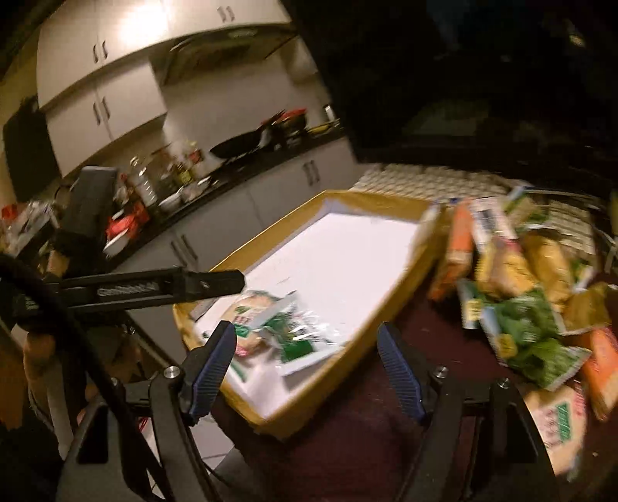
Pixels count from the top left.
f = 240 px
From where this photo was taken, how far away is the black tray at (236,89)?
not in the image
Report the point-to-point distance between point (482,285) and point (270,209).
103.8 cm
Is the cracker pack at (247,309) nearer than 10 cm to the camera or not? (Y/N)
N
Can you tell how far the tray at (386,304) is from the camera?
17.1 cm
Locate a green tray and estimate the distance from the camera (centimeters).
no green tray visible
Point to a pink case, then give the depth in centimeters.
pink case not visible
